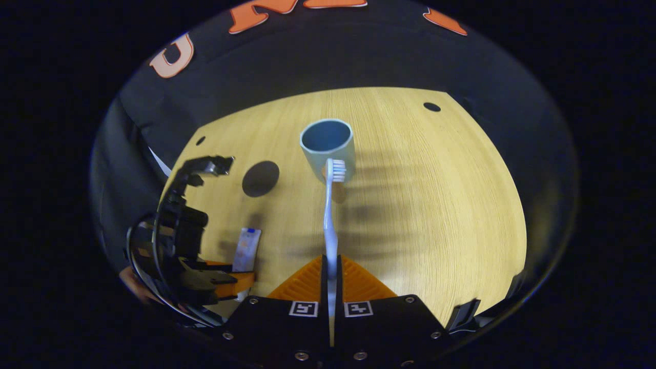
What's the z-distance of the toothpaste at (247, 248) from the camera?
The depth is 23.7 centimetres.
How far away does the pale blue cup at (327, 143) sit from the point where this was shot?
28.6 centimetres from the camera.
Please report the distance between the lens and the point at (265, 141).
38.3 centimetres, roughly.
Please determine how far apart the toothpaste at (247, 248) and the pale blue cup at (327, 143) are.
Roughly 25.2 centimetres in a straight line.
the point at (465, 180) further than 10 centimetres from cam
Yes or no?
Yes
